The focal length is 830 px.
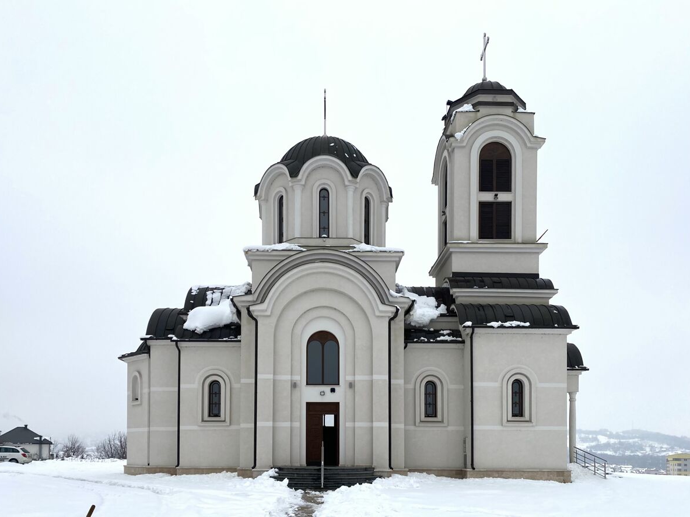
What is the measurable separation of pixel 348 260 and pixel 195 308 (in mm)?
5971

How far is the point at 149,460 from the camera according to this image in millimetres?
27484

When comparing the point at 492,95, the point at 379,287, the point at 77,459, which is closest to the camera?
the point at 379,287

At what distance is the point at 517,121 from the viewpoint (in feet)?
96.9

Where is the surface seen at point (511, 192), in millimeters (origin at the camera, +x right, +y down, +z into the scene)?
(5958, -2363, 29718)

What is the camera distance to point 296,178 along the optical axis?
28683 mm

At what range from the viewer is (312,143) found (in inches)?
1175

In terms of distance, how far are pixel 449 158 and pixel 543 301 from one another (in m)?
6.12

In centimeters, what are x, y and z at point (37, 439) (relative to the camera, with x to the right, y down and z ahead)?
(-1704, 1002, 4590)

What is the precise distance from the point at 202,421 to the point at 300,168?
9.17 meters

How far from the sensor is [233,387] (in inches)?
1066

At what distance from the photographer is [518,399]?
26529 millimetres

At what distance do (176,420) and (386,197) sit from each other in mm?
10663

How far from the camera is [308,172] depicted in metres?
28.7

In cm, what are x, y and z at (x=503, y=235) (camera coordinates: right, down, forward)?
(565, -83, 2965)

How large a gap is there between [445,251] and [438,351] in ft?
14.3

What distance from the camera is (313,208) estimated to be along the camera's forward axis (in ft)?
94.1

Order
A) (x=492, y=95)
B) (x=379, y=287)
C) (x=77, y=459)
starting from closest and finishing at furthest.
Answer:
(x=379, y=287), (x=492, y=95), (x=77, y=459)

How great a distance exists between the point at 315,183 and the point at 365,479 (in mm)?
10409

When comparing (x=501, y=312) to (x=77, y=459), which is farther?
(x=77, y=459)

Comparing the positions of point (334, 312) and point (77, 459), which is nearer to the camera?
point (334, 312)

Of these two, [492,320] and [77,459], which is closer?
[492,320]

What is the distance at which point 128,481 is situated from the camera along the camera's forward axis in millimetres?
24422
